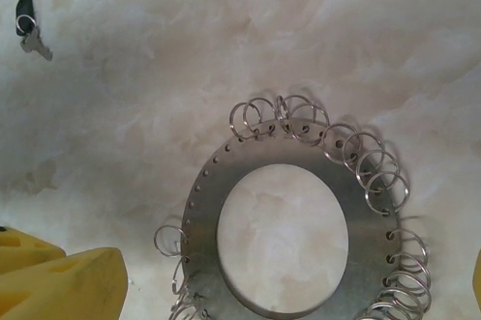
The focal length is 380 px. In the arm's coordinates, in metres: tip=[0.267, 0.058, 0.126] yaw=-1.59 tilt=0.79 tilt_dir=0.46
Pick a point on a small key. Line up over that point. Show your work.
Small key: pixel (32, 41)
Where the gripper would land: (393, 238)
Error right in the picture ≈ -0.328 m
Error up in the picture ≈ 0.173 m
Picture right, in the arm's axes = (cos(yaw), sin(yaw)) = (cos(-1.59), sin(-1.59)) = (-0.019, -1.000)
Picture up, in the arm's axes = (-sin(yaw), cos(yaw)) = (1.000, -0.019)
Move = error right × picture right + error up × picture up = -0.328 × (-0.019, -1.000) + 0.173 × (1.000, -0.019) = (0.179, 0.325) m
Goal = tip + move = (0.267, 0.058) + (0.179, 0.325) = (0.446, 0.383) m
Length of the move = √(0.179² + 0.325²) = 0.371 m
Already lined up (within 0.02 m)? 0.371 ≥ 0.02, so no
